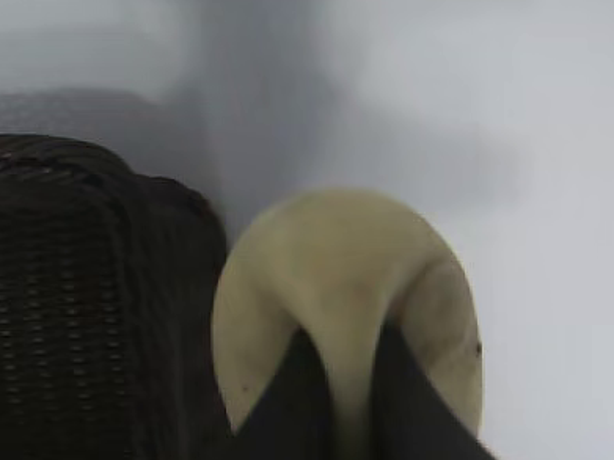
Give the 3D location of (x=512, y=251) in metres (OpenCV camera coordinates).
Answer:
(0.076, 0.008, 0.295)

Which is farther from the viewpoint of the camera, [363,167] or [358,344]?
[363,167]

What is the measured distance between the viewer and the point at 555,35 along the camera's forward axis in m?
0.281

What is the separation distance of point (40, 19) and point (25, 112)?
1.59 inches

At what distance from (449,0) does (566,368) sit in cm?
14.1

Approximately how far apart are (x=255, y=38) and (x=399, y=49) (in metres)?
0.059

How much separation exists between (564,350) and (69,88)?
0.227m

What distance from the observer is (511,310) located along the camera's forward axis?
0.298m

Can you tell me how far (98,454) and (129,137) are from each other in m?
0.138

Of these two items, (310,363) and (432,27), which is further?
(432,27)

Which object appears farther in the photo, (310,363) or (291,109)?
(291,109)

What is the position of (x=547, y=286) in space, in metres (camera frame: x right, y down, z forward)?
(0.087, 0.021, 0.293)

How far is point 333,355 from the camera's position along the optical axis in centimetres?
10.6

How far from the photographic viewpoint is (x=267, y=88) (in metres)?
0.317

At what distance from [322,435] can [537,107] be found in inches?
8.70

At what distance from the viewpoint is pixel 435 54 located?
0.969ft

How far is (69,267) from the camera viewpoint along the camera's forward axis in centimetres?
35.5

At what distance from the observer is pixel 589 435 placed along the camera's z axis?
29.7 centimetres

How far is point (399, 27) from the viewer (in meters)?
0.298

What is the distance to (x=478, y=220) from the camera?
11.72 inches

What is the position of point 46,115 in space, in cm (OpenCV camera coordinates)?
(-11.3, -5.0, 35.0)
